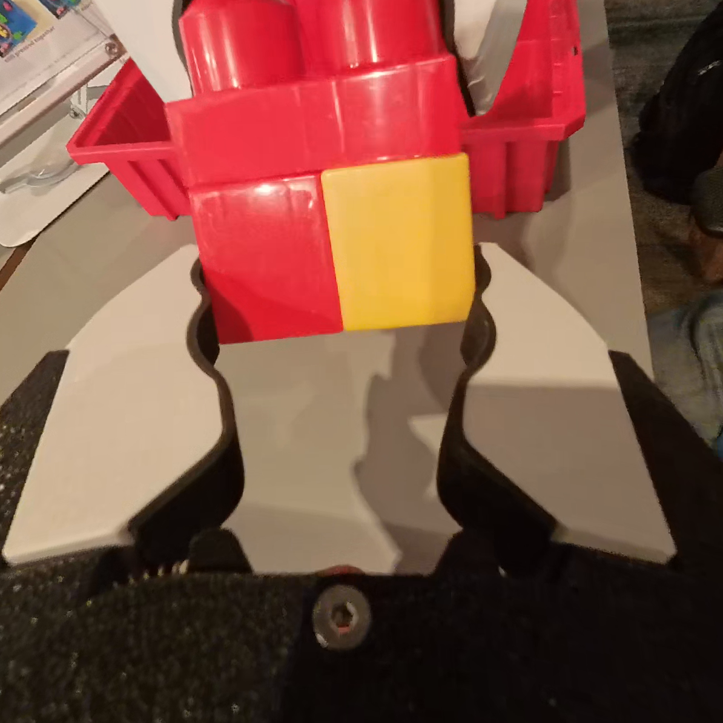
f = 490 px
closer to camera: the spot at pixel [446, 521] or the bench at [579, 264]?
the spot at pixel [446, 521]
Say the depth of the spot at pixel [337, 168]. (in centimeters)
9.9 cm
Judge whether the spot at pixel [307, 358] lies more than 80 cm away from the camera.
nope
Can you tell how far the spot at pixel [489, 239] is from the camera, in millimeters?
386 mm
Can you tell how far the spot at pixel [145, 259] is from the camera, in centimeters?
45.8 cm
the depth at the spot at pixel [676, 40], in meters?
1.513 m
